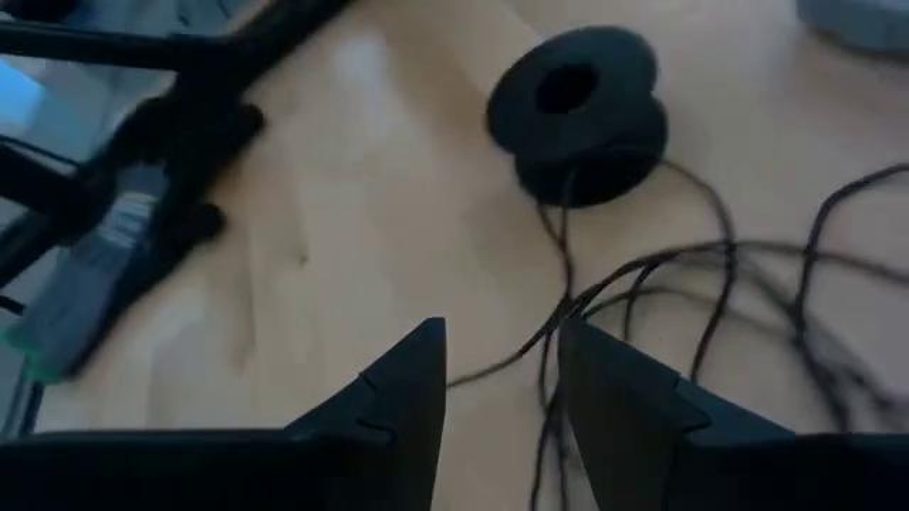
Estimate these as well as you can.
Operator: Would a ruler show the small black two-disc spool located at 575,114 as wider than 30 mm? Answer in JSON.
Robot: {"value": true}
